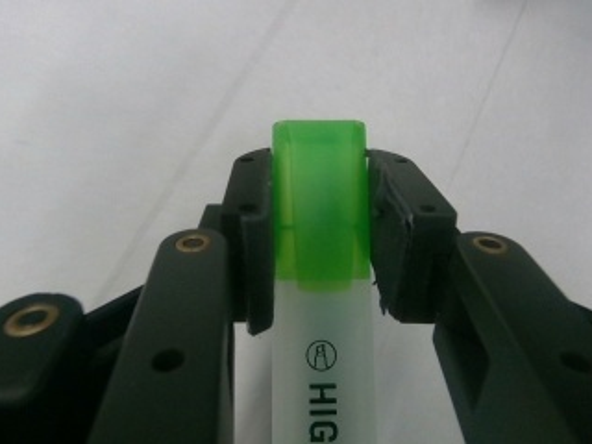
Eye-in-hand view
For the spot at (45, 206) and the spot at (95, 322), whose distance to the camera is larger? spot at (45, 206)
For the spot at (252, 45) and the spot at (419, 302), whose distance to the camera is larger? spot at (252, 45)
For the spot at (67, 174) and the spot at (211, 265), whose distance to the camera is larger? spot at (67, 174)
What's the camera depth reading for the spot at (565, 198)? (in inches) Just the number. 5.9
